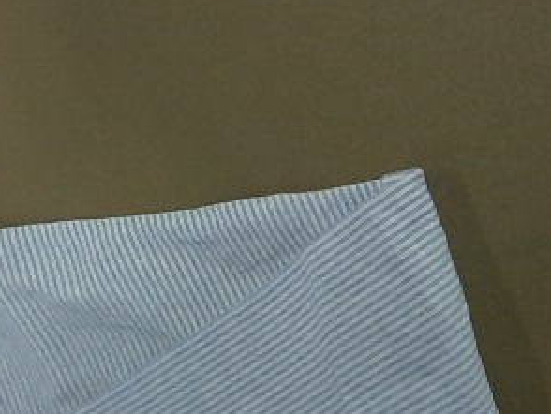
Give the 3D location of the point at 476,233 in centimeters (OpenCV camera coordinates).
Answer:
(6.1, 0.8, 26.0)

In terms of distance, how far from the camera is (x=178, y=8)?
0.286 m

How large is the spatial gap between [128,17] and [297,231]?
3.65 inches

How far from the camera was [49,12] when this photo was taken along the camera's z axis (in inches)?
11.84

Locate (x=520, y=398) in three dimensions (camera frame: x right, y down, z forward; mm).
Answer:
(73, 57, 259)

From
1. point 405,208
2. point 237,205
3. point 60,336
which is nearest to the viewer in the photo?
point 405,208

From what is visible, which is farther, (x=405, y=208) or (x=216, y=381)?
(x=216, y=381)

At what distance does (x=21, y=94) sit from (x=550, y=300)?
0.622 ft

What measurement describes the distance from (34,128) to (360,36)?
0.390ft

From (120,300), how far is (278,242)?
0.192 feet

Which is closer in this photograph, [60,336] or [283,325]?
[283,325]

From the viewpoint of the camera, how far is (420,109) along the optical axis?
263mm

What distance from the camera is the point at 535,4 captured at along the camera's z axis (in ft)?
0.831

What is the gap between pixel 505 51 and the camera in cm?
25.6

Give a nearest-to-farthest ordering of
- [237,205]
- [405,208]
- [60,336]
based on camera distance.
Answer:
1. [405,208]
2. [237,205]
3. [60,336]

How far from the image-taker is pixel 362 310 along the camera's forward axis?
0.866 feet

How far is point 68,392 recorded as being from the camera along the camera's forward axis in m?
0.302

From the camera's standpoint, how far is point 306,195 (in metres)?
0.271

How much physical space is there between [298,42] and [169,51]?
0.045 metres

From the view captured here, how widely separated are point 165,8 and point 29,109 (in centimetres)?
6.1

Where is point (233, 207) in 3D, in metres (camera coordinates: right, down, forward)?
(-0.014, 0.000, 0.279)

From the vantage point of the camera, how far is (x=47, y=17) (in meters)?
0.301
